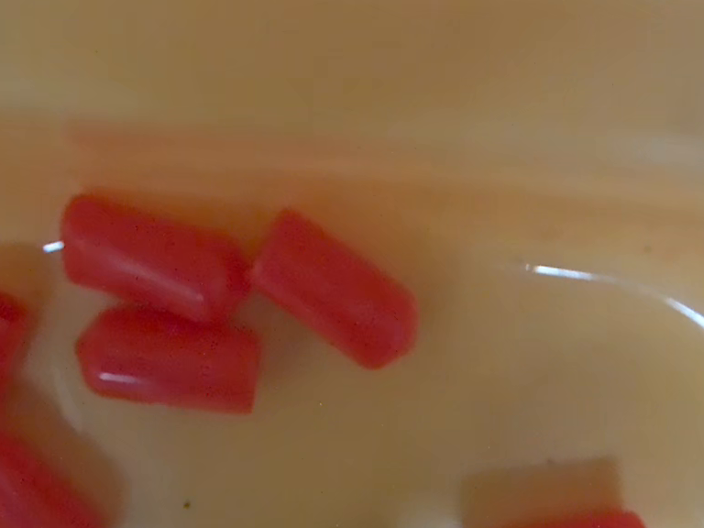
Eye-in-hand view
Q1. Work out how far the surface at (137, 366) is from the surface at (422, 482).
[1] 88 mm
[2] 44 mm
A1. [2] 44 mm

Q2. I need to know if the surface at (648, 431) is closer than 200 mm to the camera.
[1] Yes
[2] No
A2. [1] Yes

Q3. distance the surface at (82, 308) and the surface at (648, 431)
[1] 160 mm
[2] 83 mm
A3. [2] 83 mm

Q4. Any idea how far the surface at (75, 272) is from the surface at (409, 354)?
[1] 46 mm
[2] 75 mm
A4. [1] 46 mm

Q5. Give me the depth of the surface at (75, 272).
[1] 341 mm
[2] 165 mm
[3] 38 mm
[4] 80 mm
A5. [4] 80 mm

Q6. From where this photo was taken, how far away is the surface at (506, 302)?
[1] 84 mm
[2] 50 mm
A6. [1] 84 mm

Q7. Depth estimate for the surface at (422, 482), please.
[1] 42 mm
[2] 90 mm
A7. [2] 90 mm

